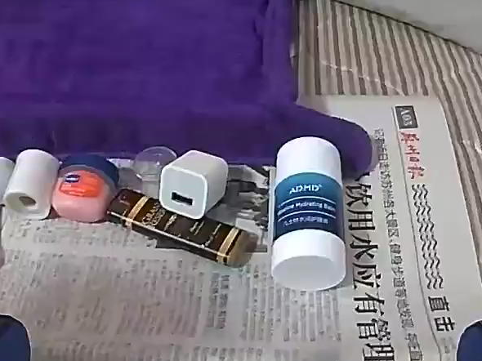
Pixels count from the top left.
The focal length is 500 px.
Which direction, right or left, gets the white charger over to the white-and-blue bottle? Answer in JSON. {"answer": "right"}
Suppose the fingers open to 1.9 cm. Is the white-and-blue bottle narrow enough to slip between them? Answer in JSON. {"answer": false}
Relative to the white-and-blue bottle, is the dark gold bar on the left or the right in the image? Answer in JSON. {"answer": "left"}
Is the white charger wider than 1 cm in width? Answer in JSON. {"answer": true}
